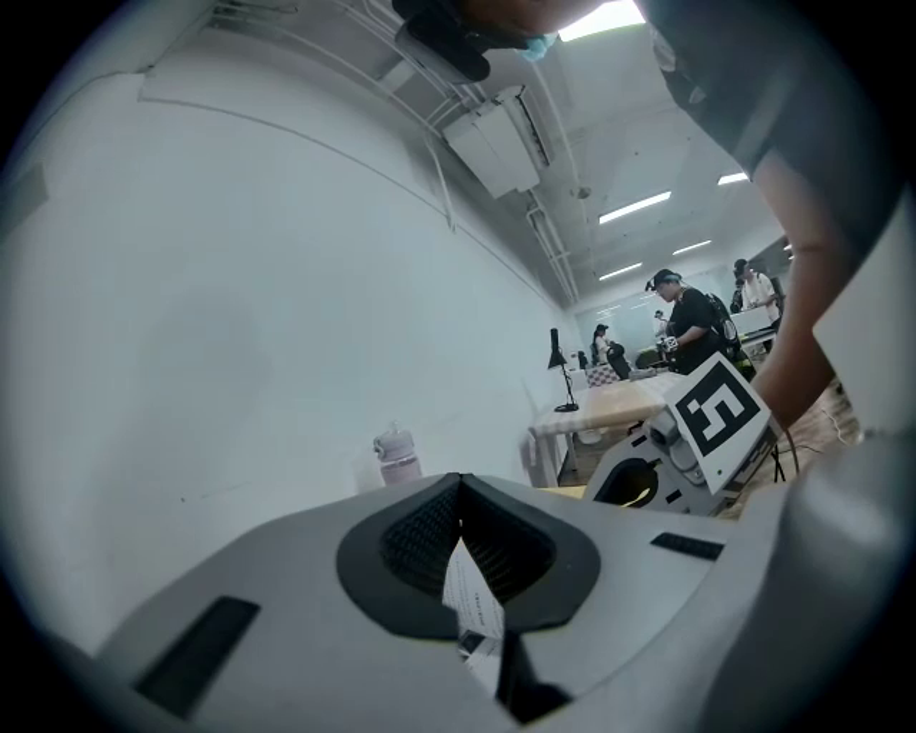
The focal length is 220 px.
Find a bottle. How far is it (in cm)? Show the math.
Location: (392, 447)
Edge pixels: (379, 458), (414, 448)
Span in the image = sqrt((414 - 379)^2 + (458 - 448)^2) = 36 px
Actual span: about 7.3 cm
Depth = focal length * actual span / span in the image = 220 * 7.3 / 36 = 44.6 cm
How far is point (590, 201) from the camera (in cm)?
267.0
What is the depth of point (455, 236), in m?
1.28
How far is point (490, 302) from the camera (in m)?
1.42
